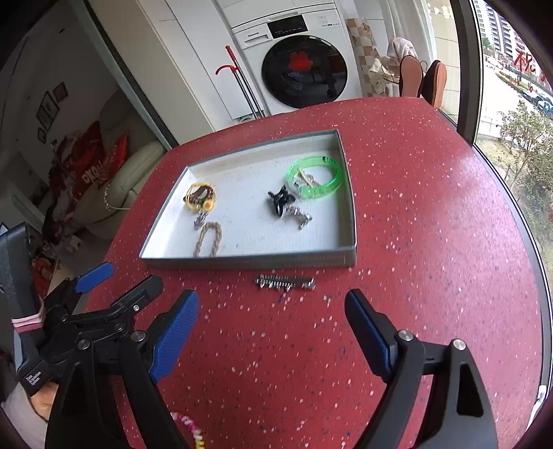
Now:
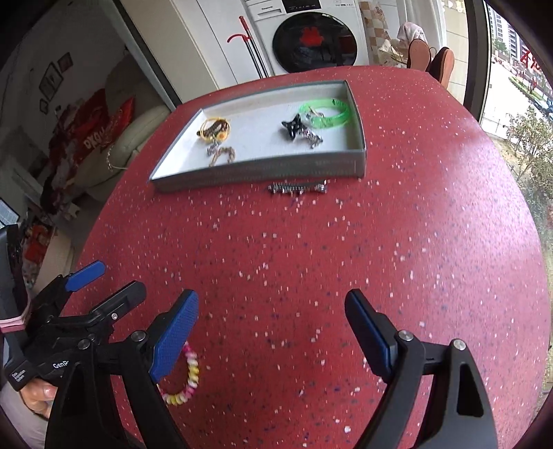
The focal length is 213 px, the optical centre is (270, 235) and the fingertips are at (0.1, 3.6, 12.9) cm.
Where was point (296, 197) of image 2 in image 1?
[284, 292]
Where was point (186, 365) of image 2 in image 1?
[193, 437]
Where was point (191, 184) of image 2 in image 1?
[181, 265]
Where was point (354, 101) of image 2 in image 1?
[345, 157]
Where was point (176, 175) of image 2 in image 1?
[164, 259]
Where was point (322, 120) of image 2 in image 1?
[312, 189]
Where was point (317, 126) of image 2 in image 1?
[306, 197]
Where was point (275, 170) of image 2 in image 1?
[262, 264]
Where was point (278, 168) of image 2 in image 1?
[264, 262]
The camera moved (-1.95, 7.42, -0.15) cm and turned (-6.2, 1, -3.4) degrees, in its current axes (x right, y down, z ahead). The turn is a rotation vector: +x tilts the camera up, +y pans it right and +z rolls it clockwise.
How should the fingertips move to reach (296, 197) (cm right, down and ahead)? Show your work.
Same point in image 1: (284, 292)
Lens distortion: small
Corrected for the turn = (284, 292) rotated by (6.2, -1, 3.4) degrees = (277, 268)
Parallax in y = 268 - 197 = 71 px
Pixels from centre = 268 - 235 = 33 px
Depth = (focal length * move down - pixels from centre * move ahead) / parallax = (213 * 7.42 - 33 * (-0.15)) / 71 = (1580.46 - (-4.95)) / 71 = 1585.41 / 71 = 22.3 cm
Right of the camera = (x - centre x) * depth / focal length = (296 - 270) * 22.3 / 213 = 2.7 cm
Down from the camera = (y - centre y) * depth / focal length = (197 - 235) * 22.3 / 213 = -4.0 cm
From the fingertips = (right, down, depth) - fingertips = (2.7, -4.0, 22.3) - (0.1, 3.6, 12.9) = (2.6, -7.6, 9.4) cm
If I closed now, would that point be between the fingertips? no
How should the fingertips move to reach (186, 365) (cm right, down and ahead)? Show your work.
Same point in image 1: (193, 437)
Lens distortion: too large to triangulate
Depth: about 15.8 cm
Right of the camera: about -7.7 cm
Down from the camera: about 11.9 cm
From the fingertips = (right, down, depth) - fingertips = (-7.7, 11.9, 15.8) - (0.1, 3.6, 12.9) = (-7.8, 8.3, 2.9) cm
If I closed now, would that point be between the fingertips? no
